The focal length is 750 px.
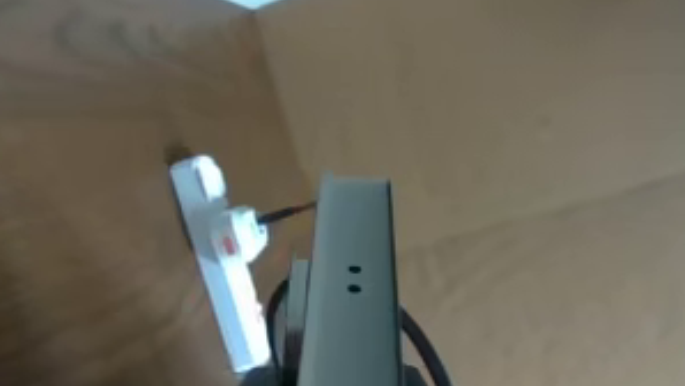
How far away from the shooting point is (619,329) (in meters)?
1.039

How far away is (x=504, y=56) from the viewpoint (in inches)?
40.49

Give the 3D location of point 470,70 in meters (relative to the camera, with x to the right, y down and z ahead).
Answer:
(0.179, -0.174, 1.043)

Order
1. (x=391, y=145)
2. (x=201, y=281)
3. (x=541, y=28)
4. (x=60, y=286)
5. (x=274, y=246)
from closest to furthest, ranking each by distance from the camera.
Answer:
1. (x=60, y=286)
2. (x=201, y=281)
3. (x=274, y=246)
4. (x=541, y=28)
5. (x=391, y=145)

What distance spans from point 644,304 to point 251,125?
0.584 meters

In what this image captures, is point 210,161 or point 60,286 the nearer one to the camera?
point 60,286

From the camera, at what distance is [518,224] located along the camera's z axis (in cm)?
105.3

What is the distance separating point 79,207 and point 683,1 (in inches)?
31.77

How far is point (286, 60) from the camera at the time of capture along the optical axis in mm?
1110

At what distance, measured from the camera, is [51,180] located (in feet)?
1.707

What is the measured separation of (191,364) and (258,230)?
13.8 centimetres

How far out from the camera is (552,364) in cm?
106.6

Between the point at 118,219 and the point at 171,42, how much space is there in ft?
0.874

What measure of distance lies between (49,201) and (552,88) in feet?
2.362

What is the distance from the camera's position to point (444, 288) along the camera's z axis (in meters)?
1.091

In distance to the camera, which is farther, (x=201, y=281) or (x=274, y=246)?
(x=274, y=246)

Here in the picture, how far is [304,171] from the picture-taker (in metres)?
1.124

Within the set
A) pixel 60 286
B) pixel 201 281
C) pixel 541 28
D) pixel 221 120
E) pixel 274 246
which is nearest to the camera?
pixel 60 286

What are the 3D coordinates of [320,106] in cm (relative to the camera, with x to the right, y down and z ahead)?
(-3.3, -12.9, 110.5)

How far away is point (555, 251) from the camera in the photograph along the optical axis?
1.047 meters

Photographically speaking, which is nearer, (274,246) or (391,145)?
(274,246)

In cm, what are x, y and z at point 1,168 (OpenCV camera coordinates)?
(-21.6, -1.6, 47.1)

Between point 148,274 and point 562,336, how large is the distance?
656 millimetres
